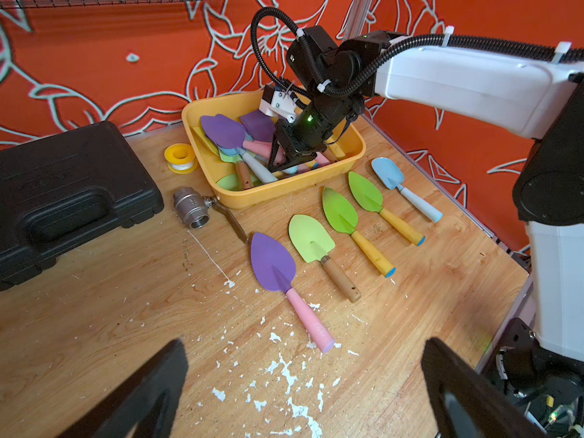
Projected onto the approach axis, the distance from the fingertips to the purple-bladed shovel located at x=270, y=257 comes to 11.5 inches.
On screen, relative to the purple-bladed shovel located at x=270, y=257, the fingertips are lower.
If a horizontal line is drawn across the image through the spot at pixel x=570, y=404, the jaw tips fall above it.
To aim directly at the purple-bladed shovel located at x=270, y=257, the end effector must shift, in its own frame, down.
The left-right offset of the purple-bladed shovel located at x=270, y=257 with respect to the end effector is 2.2 inches left.
